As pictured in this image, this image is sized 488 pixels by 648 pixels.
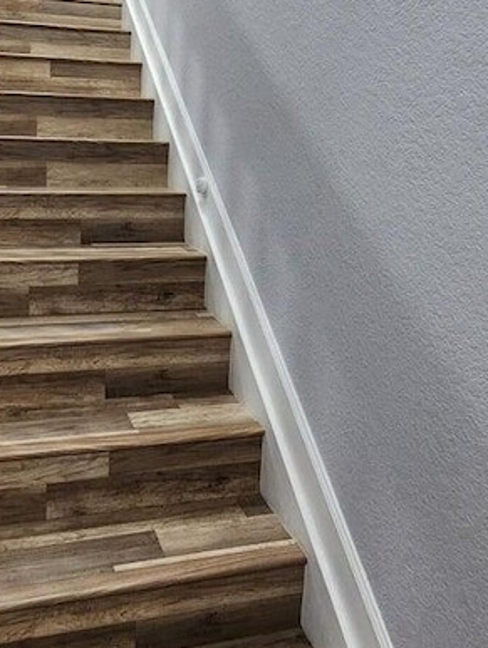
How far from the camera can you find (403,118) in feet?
3.78

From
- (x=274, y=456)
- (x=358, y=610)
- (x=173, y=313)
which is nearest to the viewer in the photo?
(x=358, y=610)

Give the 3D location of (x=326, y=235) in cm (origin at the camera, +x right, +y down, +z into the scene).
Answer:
(18, -22, 142)

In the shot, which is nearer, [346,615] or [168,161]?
[346,615]

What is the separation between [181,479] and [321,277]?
0.67 m

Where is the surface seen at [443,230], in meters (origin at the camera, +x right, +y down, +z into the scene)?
(0.34, -0.18, 1.10)

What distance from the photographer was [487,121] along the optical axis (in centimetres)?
99

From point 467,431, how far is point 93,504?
93 cm

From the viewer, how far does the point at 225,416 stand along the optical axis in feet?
5.78

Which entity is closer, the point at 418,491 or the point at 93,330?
the point at 418,491

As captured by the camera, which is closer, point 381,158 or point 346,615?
point 381,158

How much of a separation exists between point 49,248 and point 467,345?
1.39m

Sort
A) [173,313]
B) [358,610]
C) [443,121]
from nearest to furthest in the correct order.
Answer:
[443,121] → [358,610] → [173,313]

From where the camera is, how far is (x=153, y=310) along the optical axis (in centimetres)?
199

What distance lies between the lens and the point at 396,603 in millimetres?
1316

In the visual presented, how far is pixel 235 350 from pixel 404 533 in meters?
0.74

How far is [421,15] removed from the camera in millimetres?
1078

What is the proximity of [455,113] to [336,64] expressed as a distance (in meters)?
0.40

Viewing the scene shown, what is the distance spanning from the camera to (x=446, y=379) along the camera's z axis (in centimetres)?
113

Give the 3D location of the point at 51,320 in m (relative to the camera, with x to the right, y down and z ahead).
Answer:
(-0.62, -0.02, 1.82)

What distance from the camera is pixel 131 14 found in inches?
109

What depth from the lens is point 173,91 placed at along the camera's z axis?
2323 millimetres

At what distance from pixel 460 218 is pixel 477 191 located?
6cm
